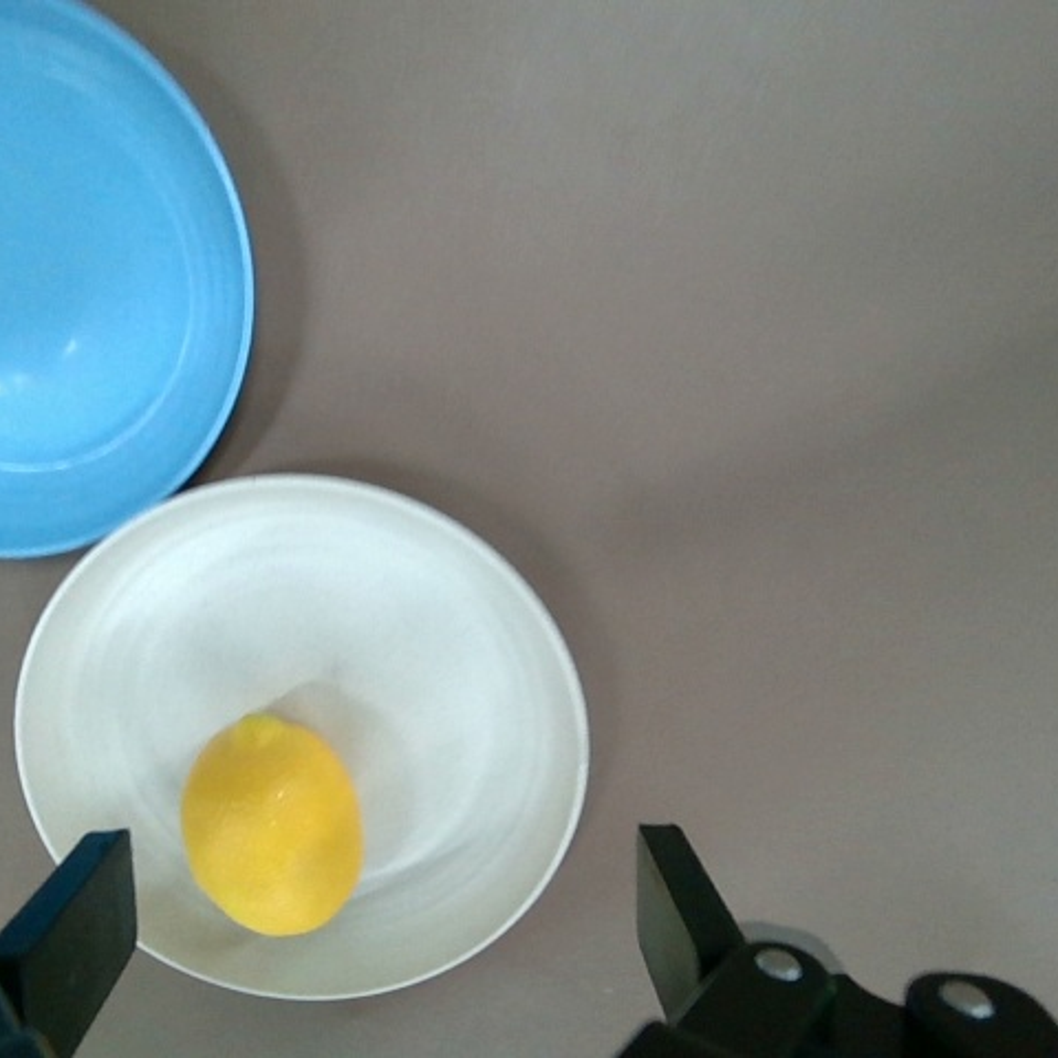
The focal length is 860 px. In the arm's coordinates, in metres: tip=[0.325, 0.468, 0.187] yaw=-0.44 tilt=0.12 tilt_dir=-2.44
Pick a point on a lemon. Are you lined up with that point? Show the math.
Lemon: pixel (272, 825)
Going straight down, the gripper lands at: (431, 593)
Error right in the picture ≈ -0.054 m
Error up in the picture ≈ -0.072 m
Picture right, in the arm's axes = (cos(yaw), sin(yaw)) = (cos(-0.44), sin(-0.44)) = (0.905, -0.426)
Picture up, in the arm's axes = (-sin(yaw), cos(yaw)) = (0.426, 0.905)
Move = error right * picture right + error up * picture up = -0.054 * (0.905, -0.426) + (-0.072) * (0.426, 0.905) = (-0.080, -0.042) m
Target = tip + move = (0.325, 0.468) + (-0.080, -0.042) = (0.245, 0.426) m
Length of the move = sqrt((-0.080)^2 + (-0.042)^2) = 0.090 m
Lined up (within 0.02 m)? 0.090 >= 0.02, so no
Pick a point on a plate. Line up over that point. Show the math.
Plate: pixel (331, 605)
Going straight down, the gripper lands at: (431, 593)
Error right in the picture ≈ -0.039 m
Error up in the picture ≈ -0.008 m
Picture right, in the arm's axes = (cos(yaw), sin(yaw)) = (cos(-0.44), sin(-0.44)) = (0.905, -0.426)
Picture up, in the arm's axes = (-sin(yaw), cos(yaw)) = (0.426, 0.905)
Move = error right * picture right + error up * picture up = -0.039 * (0.905, -0.426) + (-0.008) * (0.426, 0.905) = (-0.039, 0.009) m
Target = tip + move = (0.325, 0.468) + (-0.039, 0.009) = (0.286, 0.477) m
Length of the move = sqrt((-0.039)^2 + 0.009^2) = 0.040 m
Lined up already (within 0.02 m)? 0.040 >= 0.02, so no
